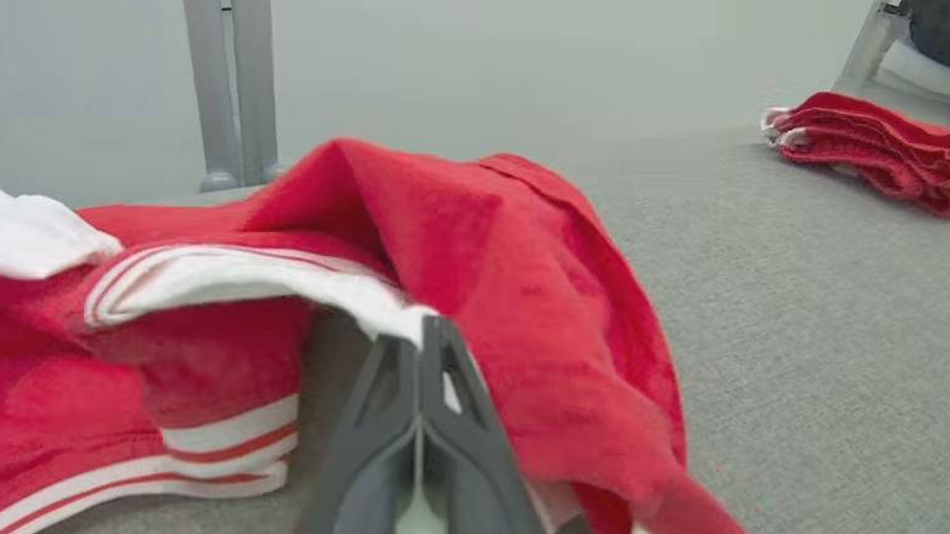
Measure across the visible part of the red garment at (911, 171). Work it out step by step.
Actual size: about 4.9 cm
Edge pixels: (901, 200), (929, 124)
Size in pixels = sqrt((929 - 901)^2 + (200 - 124)^2) = 81 px
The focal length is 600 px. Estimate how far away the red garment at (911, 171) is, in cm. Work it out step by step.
Distance = focal length * actual size / size in pixels = 600 * 4.9 / 81 = 36.3 cm
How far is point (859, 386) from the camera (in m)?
0.241
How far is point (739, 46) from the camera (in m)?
0.853
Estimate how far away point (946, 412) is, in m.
0.235
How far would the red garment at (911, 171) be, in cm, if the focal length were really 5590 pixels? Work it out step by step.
Distance = focal length * actual size / size in pixels = 5590 * 4.9 / 81 = 338.2 cm
